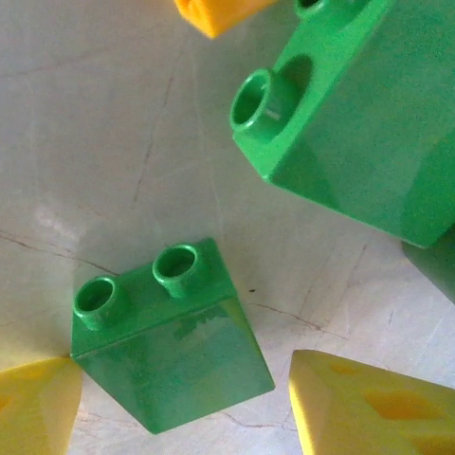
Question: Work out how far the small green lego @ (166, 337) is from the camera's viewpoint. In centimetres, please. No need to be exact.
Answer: 7 centimetres.

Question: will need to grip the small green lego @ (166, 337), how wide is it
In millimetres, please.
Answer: 31 millimetres.

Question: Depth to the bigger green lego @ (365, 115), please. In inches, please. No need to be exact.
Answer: 2 inches.

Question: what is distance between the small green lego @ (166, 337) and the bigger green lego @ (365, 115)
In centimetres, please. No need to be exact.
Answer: 5 centimetres.

